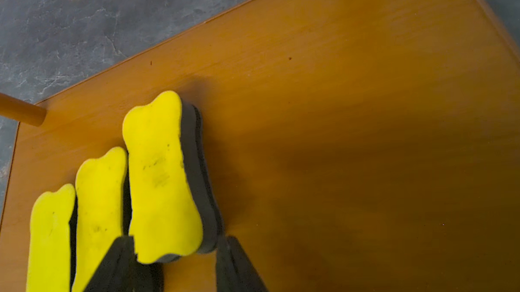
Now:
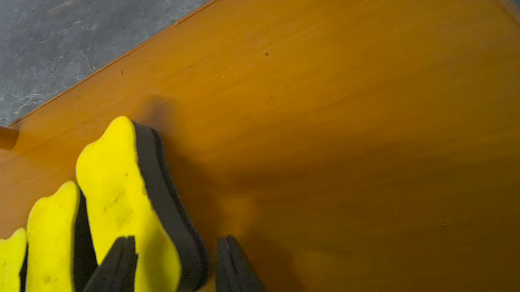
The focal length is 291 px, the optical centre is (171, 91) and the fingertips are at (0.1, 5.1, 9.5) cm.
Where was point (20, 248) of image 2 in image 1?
[69, 200]
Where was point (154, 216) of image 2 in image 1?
[187, 188]
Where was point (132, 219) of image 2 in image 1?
[167, 184]
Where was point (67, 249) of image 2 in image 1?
[116, 204]
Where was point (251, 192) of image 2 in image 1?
[273, 176]
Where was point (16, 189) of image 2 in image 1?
[45, 162]
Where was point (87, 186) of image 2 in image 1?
[131, 143]
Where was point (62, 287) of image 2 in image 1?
[112, 236]
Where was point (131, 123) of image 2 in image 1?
[178, 97]
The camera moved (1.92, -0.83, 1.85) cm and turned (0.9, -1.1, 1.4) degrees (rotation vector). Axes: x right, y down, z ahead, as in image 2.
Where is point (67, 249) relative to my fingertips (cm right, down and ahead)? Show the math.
Match in image 1: (116, 204)
Lens distortion: small
Without the rotation = (116, 204) rotated by (-0.9, 1.1, -1.4) degrees = (124, 210)
Disparity in x = 124 - 67 = 57 px
Pixels from centre = 124 - 171 = -47 px
Depth = (focal length · move right - pixels from centre · move ahead) / disparity = (291 · 1.92 - (-47) · 1.85) / 57 = (558.72 - (-86.95)) / 57 = 645.67 / 57 = 11.3 cm
Right of the camera ≈ -4.1 cm
Down from the camera ≈ 5.8 cm
From the fingertips = (right, down, depth) - fingertips = (-4.1, 5.8, 11.3) - (0.1, 5.1, 9.5) = (-4.2, 0.7, 1.8) cm
Is that point where the fingertips would close? maybe
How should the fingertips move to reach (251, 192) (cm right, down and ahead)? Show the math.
Match in image 1: (273, 176)
Lens distortion: small
Without the rotation = (273, 176) rotated by (-0.9, 1.1, -1.4) degrees = (282, 179)
Disparity in x = 282 - 251 = 31 px
Pixels from centre = 282 - 171 = 111 px
Depth = (focal length · move right - pixels from centre · move ahead) / disparity = (291 · 1.92 - 111 · 1.85) / 31 = (558.72 - 205.35) / 31 = 353.37 / 31 = 11.4 cm
Right of the camera ≈ 3.1 cm
Down from the camera ≈ 3.7 cm
From the fingertips = (right, down, depth) - fingertips = (3.1, 3.7, 11.4) - (0.1, 5.1, 9.5) = (3.0, -1.4, 1.9) cm
Is that point where the fingertips would close? no
